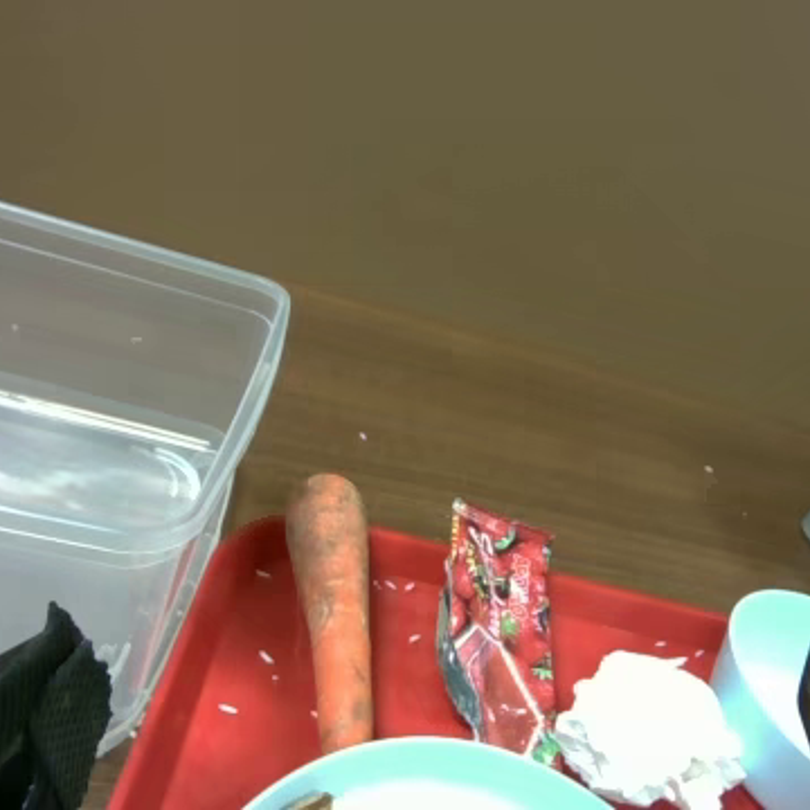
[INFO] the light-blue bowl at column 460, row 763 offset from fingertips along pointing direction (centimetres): 10.4
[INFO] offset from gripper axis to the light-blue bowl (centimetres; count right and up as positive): 0.3, -15.4
